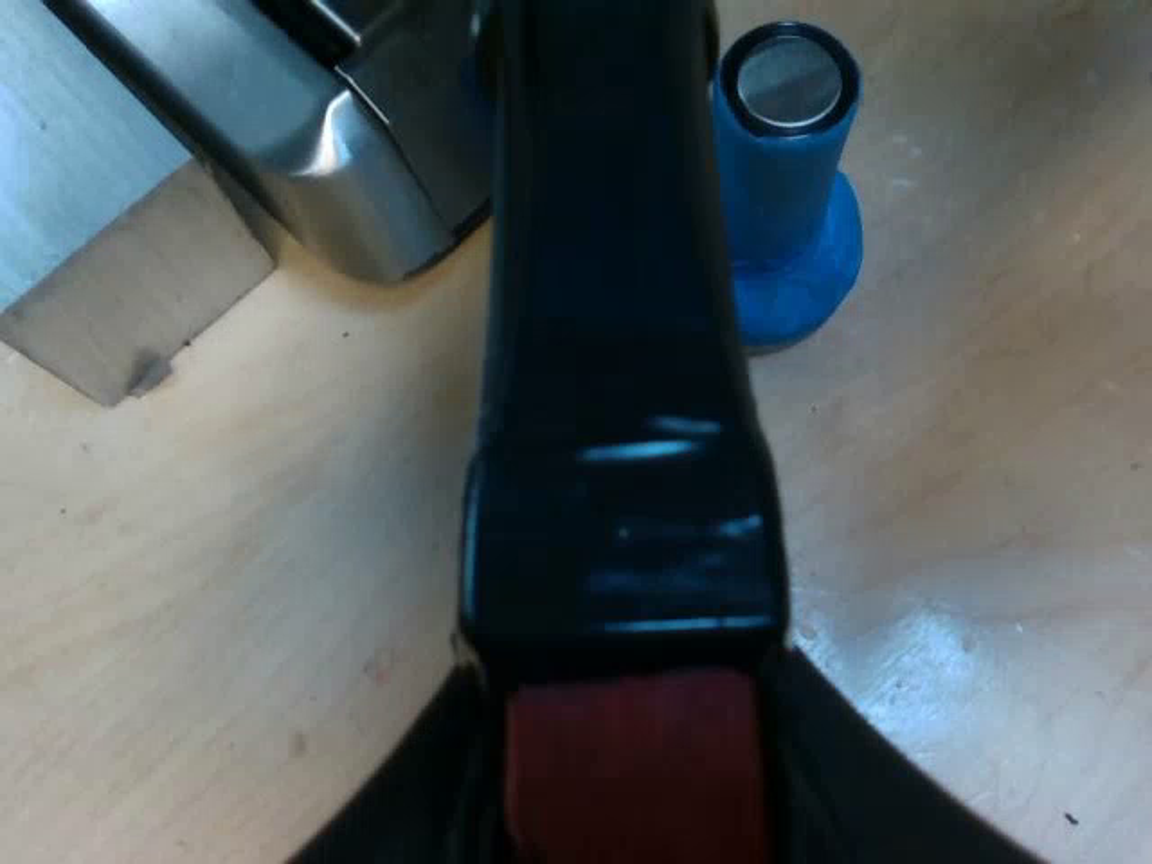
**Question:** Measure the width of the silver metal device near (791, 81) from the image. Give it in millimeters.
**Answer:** 18 millimeters

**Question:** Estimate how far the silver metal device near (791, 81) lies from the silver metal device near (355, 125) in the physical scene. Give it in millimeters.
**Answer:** 83 millimeters

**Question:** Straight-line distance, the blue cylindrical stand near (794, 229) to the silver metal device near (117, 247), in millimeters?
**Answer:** 134 millimeters

